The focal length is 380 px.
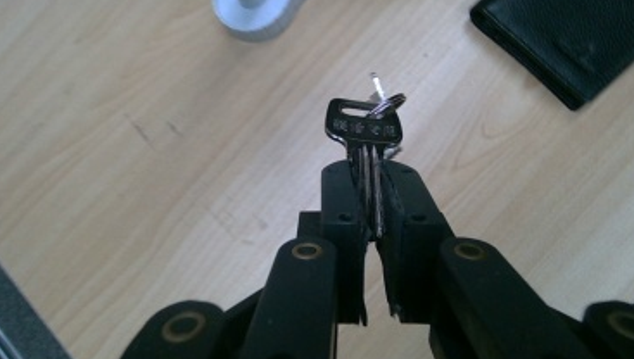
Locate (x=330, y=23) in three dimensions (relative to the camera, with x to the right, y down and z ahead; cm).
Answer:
(1.0, -11.3, 26.7)

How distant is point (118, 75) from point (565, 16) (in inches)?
12.51

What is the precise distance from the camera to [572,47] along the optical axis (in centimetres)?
22.1

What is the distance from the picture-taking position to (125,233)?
278 mm

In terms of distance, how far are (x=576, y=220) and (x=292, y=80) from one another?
205 mm

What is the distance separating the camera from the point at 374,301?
0.785 feet

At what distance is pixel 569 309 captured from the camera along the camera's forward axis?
0.219 m

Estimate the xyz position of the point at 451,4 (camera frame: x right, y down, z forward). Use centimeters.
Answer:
(9.3, -12.1, 25.3)

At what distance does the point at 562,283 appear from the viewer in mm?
221

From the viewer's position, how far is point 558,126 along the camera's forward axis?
0.231m

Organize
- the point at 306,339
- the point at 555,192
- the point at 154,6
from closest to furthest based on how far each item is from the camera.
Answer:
the point at 306,339, the point at 555,192, the point at 154,6

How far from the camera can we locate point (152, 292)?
0.268 m

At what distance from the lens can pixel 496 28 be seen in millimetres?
233

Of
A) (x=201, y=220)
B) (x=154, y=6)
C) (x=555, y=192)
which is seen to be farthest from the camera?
(x=154, y=6)

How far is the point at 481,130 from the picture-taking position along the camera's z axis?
240 mm

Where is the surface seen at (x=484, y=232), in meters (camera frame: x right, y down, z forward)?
(0.105, 0.033, 0.233)

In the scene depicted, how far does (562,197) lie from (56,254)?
1.164 feet

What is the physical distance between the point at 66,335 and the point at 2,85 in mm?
209

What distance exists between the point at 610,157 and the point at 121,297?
33.8cm

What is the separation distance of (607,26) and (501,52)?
0.195ft

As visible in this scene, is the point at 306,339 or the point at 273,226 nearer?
the point at 306,339

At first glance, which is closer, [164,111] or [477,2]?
[477,2]

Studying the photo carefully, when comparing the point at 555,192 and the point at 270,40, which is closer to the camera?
the point at 555,192
